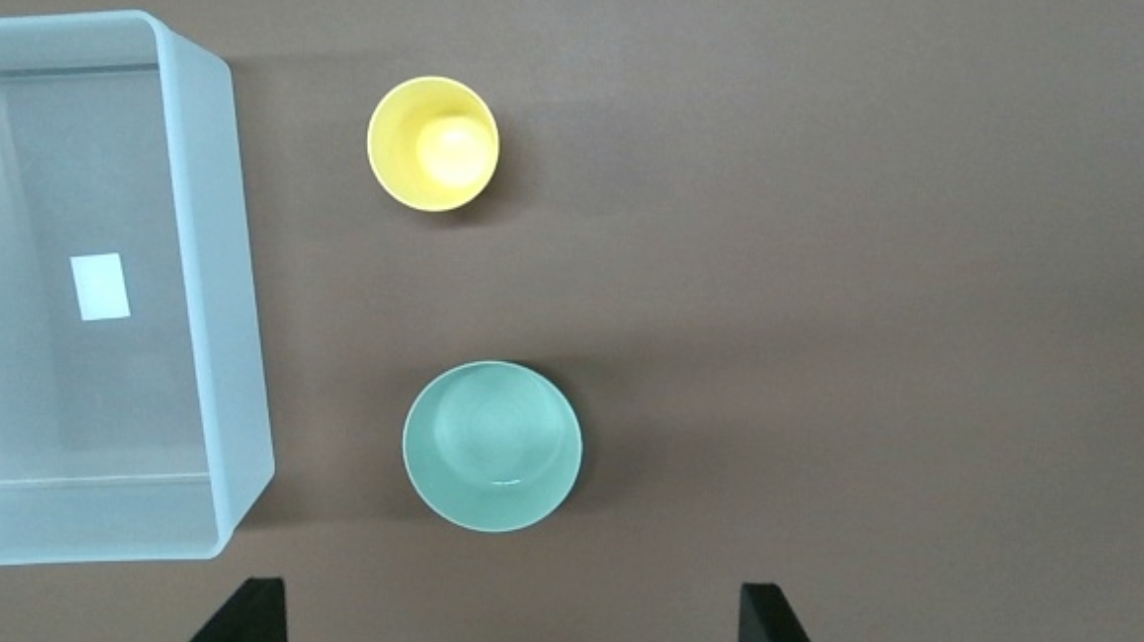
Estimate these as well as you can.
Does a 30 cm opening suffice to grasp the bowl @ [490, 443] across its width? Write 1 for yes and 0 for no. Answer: 1
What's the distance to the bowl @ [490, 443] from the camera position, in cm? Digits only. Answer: 55.9
